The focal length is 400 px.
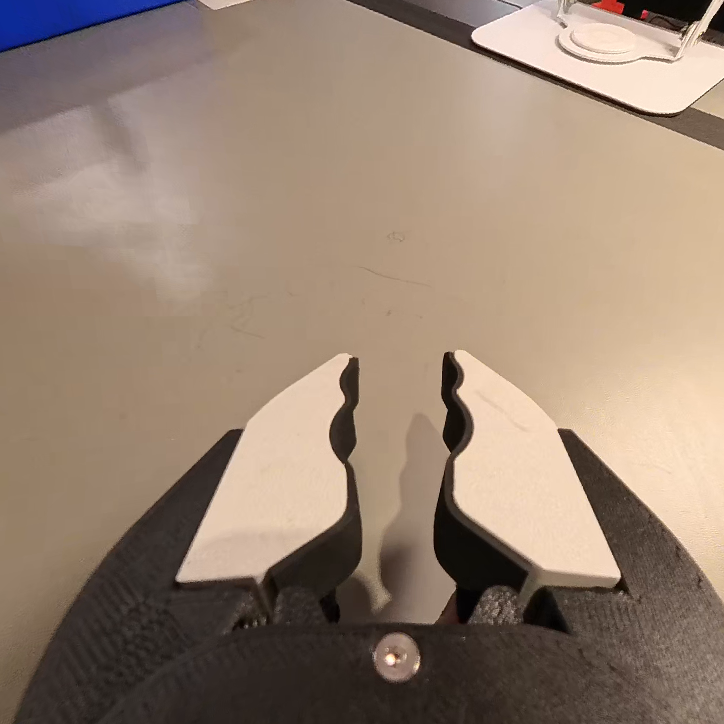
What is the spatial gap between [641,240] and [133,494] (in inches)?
12.53

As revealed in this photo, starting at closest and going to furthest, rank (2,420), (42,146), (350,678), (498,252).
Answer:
(350,678) → (2,420) → (498,252) → (42,146)

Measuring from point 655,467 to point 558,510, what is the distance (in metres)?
0.137

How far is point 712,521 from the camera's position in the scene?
5.82 inches

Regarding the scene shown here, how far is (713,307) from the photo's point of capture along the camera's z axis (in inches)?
8.20

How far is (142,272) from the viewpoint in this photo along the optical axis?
26.0 centimetres

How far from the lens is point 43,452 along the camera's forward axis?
197 mm

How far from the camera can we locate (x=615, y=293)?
0.221m

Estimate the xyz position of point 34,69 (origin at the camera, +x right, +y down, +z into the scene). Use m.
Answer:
(-0.300, -0.270, 0.425)

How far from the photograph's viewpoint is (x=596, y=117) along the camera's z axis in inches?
12.81

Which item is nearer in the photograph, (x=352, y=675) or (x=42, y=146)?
(x=352, y=675)

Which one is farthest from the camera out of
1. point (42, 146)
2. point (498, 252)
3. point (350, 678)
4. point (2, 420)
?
point (42, 146)

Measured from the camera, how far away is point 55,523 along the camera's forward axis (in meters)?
0.177

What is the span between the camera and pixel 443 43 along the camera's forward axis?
417mm

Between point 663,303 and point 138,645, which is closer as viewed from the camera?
point 138,645

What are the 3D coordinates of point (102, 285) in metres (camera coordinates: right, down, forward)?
(-0.150, -0.044, 0.257)

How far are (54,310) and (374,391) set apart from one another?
19.0 centimetres

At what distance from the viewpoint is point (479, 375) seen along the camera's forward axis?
111 millimetres

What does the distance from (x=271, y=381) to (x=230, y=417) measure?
0.026 m

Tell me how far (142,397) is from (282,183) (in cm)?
18.1

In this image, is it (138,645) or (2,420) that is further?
(2,420)

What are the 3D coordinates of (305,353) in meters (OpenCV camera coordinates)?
(-0.028, -0.003, 0.216)

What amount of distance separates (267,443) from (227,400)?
121 millimetres
